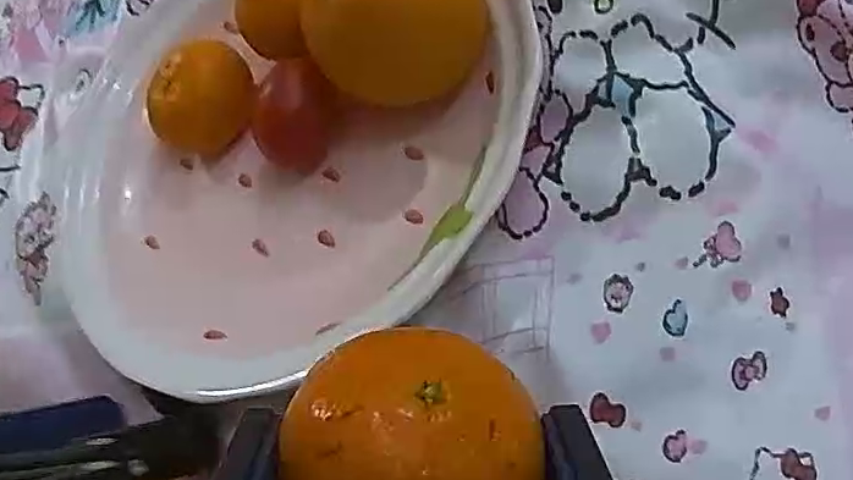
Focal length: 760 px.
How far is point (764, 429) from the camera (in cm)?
15.8
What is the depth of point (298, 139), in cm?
25.4
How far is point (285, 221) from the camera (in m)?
0.268
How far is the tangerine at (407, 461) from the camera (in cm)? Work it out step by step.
Real size ≈ 3.9 cm
Opposite edges: (279, 461), (544, 461)
Apparent size = 544 - 279 = 265 px
Depth = focal length * real size / apparent size = 760 * 3.9 / 265 = 11.2 cm
